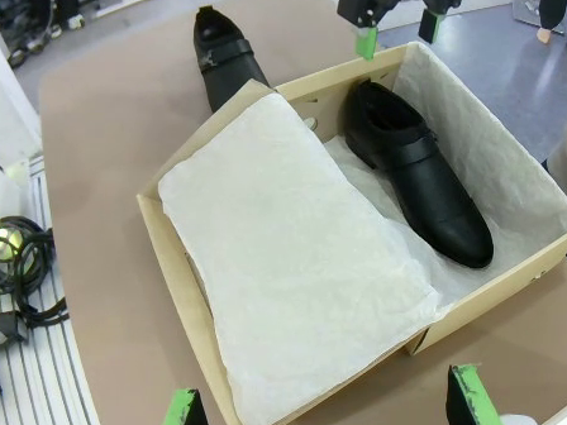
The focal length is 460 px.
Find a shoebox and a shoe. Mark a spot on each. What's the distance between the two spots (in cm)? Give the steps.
Shoebox: pixel (534, 223), depth ≈ 51.2 cm
Shoe: pixel (387, 134), depth ≈ 52.2 cm
Difference in the image plane ≈ 20.5 cm
Depth difference = 52.2 − 51.2 = 1.0 cm
Straight-line distance = √(difference in the image plane² + depth difference²) = √(20.5² + 1.0²) = 20.5 cm
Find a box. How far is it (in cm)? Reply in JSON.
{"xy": [318, 94], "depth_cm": 56.2}
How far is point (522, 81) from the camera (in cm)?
208.9
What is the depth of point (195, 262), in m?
0.52
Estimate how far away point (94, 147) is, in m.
0.65
